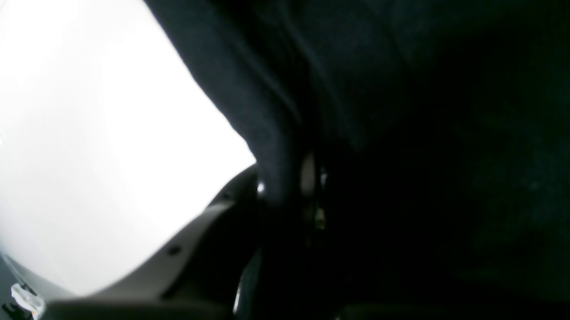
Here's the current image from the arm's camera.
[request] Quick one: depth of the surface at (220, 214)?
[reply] Around 74 mm.
